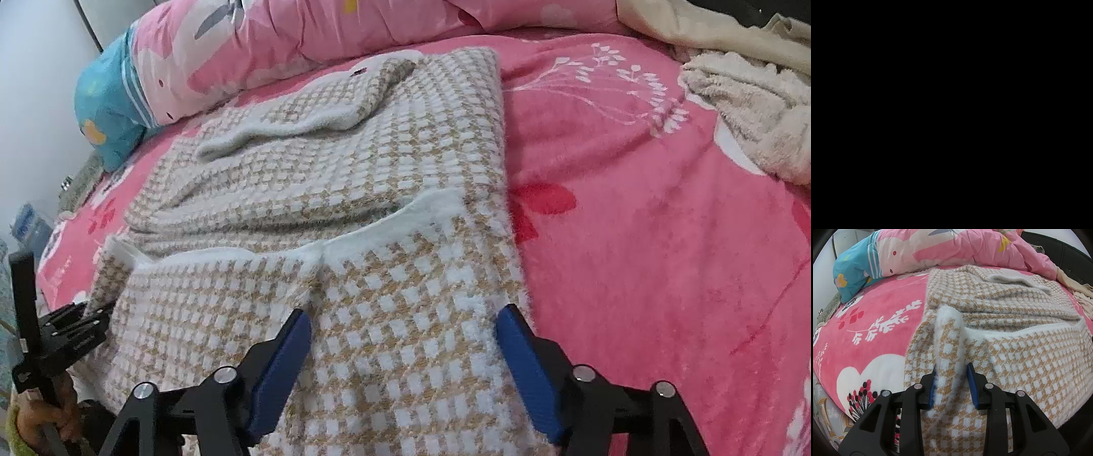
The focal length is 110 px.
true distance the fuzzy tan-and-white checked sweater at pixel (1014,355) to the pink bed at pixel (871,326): 0.265 m.
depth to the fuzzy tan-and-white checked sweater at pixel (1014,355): 0.105 m.
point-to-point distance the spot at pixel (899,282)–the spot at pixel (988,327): 0.391 m.
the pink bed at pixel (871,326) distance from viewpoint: 0.183 m.
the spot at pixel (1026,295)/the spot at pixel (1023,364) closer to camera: The spot at pixel (1023,364).
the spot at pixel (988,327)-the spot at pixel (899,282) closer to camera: The spot at pixel (988,327).
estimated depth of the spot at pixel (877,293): 0.312 m.
